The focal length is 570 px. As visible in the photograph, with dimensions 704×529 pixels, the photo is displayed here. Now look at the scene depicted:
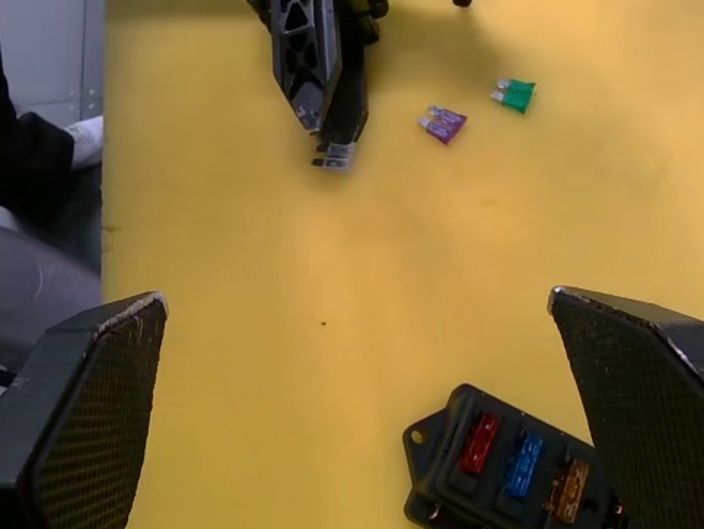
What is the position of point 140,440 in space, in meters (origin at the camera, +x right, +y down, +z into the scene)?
(-0.033, 0.028, 0.087)

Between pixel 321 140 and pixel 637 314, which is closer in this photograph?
pixel 637 314

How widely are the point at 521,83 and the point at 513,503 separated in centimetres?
19.2

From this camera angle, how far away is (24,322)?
380 mm

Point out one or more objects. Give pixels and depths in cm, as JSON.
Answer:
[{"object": "fuse box", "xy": [526, 488], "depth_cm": 18.4}]

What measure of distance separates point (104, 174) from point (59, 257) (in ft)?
0.700

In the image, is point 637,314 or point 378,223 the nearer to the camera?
point 637,314

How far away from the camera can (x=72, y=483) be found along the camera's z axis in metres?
0.063

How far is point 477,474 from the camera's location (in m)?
0.184

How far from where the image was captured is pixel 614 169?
268mm

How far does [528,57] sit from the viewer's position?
0.294 metres

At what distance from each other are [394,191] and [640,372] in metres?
0.183

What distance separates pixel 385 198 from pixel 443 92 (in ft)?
0.223

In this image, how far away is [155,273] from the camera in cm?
23.4

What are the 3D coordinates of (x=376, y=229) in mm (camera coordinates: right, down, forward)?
(11, -15, 249)

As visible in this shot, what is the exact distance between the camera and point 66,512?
0.200 feet

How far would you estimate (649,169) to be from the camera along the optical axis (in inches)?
10.61

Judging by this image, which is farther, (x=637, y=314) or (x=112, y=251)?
(x=112, y=251)
